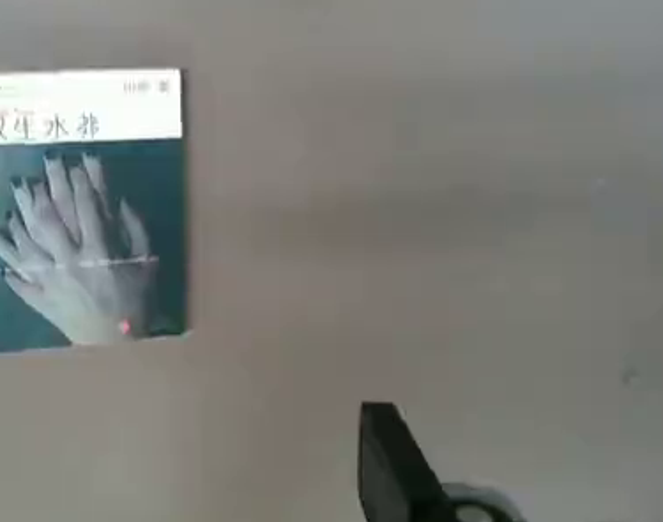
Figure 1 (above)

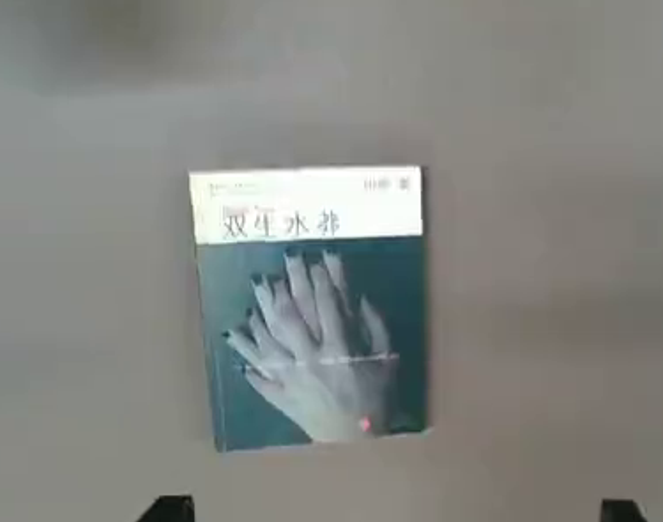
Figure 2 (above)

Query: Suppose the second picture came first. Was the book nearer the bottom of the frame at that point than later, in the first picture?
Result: yes
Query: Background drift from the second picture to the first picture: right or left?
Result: left
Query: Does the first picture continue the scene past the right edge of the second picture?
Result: yes
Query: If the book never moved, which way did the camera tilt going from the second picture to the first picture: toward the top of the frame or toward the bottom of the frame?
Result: toward the bottom of the frame
